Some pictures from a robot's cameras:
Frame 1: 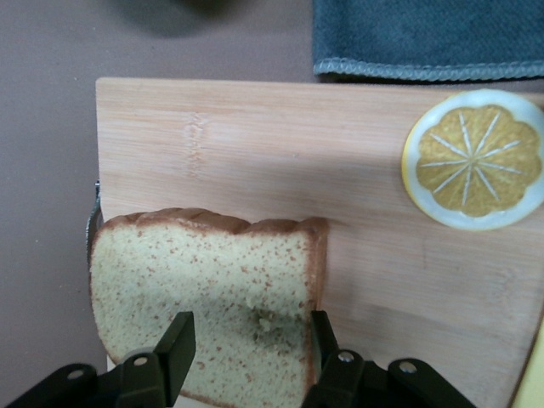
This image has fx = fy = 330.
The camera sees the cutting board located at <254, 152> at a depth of 0.171 meters.
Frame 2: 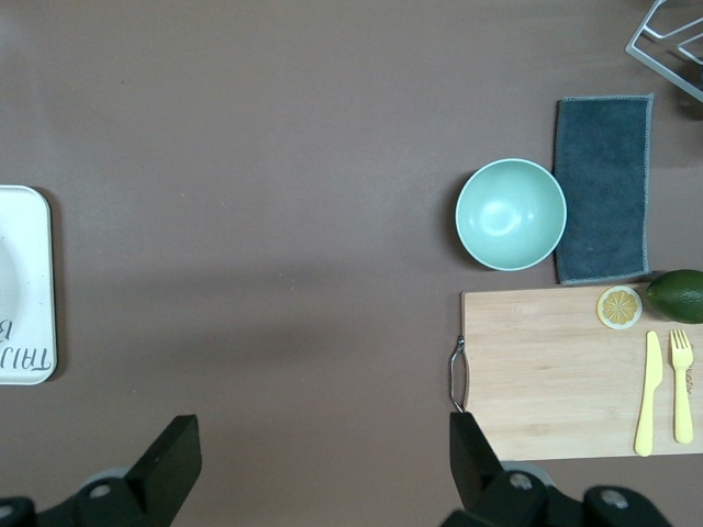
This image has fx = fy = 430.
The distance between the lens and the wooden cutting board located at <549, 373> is 0.565 meters.
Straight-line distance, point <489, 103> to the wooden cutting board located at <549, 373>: 0.364 meters.
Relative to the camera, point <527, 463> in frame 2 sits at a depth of 0.578 meters.
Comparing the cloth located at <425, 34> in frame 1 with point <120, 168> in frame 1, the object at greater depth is point <120, 168> in frame 1.
